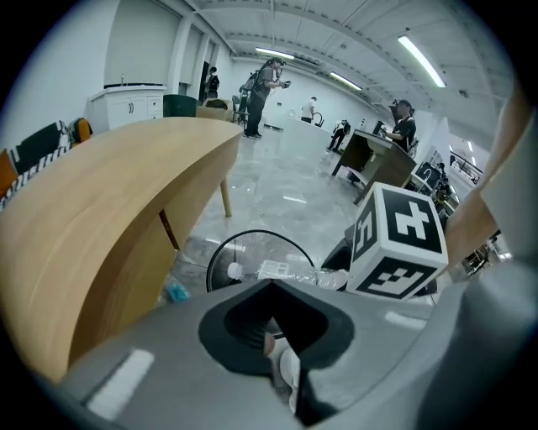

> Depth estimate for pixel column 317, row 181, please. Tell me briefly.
Pixel column 317, row 181 sits 1421 millimeters from the camera.
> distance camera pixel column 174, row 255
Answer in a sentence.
From the lens, pixel column 174, row 255 is about 161 millimeters away.
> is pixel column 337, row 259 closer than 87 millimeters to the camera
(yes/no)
No
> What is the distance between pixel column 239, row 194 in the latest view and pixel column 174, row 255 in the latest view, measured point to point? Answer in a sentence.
The direct distance between pixel column 239, row 194 in the latest view and pixel column 174, row 255 in the latest view works out to 721 millimeters.
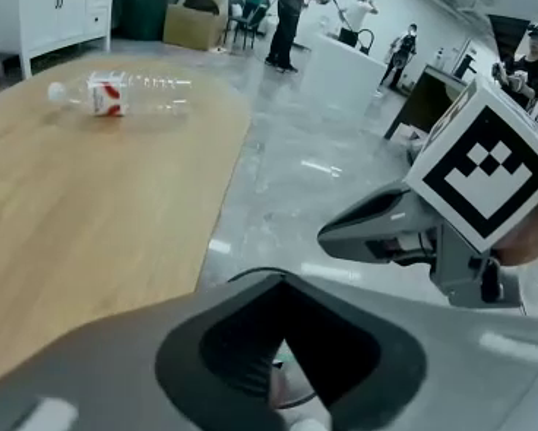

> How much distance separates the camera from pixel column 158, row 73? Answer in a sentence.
In this image, the depth of pixel column 158, row 73 is roughly 418 millimeters.
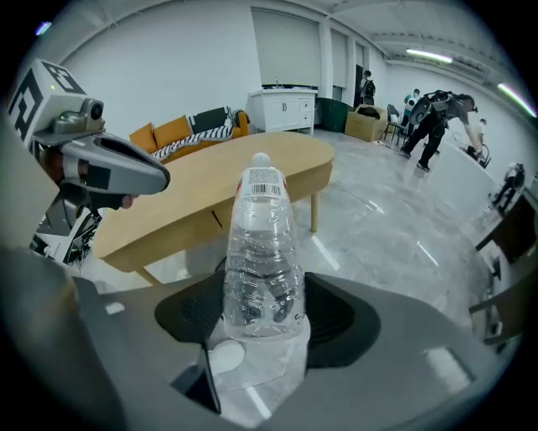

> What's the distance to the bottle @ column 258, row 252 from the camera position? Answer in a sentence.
Along the camera's viewing axis, the bottle @ column 258, row 252 is 87 millimeters out.
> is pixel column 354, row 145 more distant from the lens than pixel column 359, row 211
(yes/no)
Yes
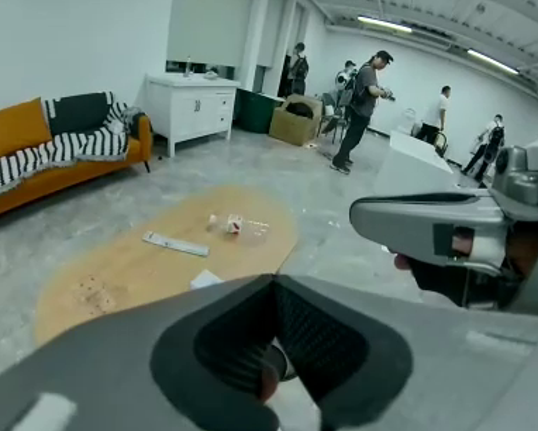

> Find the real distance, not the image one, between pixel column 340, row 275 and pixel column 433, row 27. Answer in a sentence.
Pixel column 433, row 27 lies at a distance from pixel column 340, row 275 of about 4648 millimeters.
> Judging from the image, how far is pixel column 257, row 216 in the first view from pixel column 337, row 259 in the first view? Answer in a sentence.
distance from pixel column 257, row 216 in the first view to pixel column 337, row 259 in the first view is roughly 578 millimeters
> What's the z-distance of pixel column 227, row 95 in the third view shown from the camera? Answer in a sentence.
The range from the camera to pixel column 227, row 95 in the third view shown is 1515 millimeters.
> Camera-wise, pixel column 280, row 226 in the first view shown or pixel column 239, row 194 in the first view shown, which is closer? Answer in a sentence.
In the depth comparison of pixel column 280, row 226 in the first view shown and pixel column 239, row 194 in the first view shown, the closer one is pixel column 280, row 226 in the first view shown.
